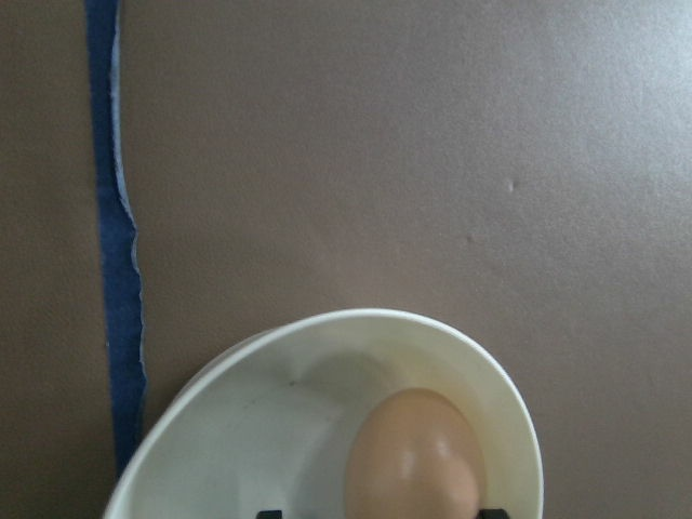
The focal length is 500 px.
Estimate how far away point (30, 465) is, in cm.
13.5
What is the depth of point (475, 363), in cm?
15.3
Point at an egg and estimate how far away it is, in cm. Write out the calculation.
Location: (414, 467)
Opposite edges: (349, 453), (481, 453)
Span in pixels = 481 - 349 = 132 px
True span ~ 4.0 cm
Distance from the camera = focal length * true span / span in pixels = 500 * 4.0 / 132 = 15.2 cm
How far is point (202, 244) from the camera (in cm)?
15.0
